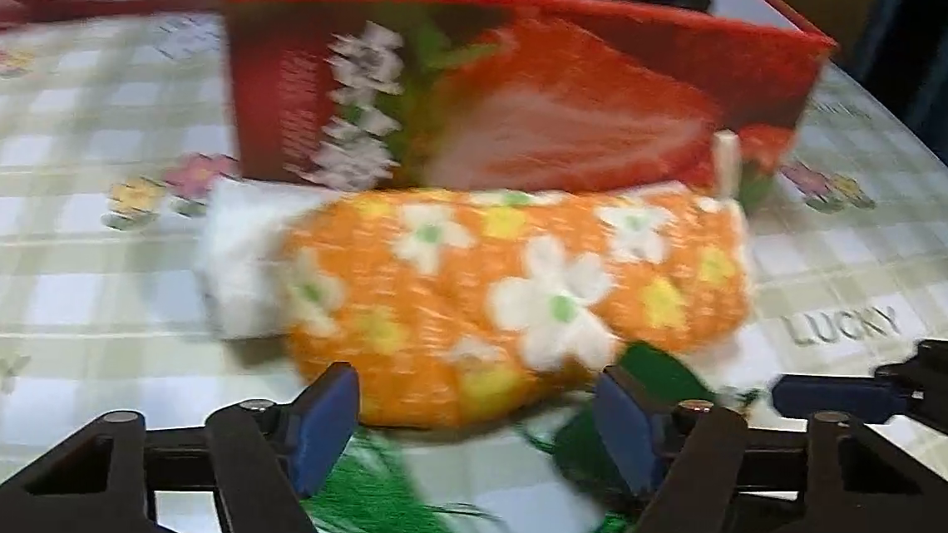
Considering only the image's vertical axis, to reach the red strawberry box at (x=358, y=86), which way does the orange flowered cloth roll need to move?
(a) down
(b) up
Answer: (b)
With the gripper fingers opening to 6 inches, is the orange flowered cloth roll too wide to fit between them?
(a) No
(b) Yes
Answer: (a)
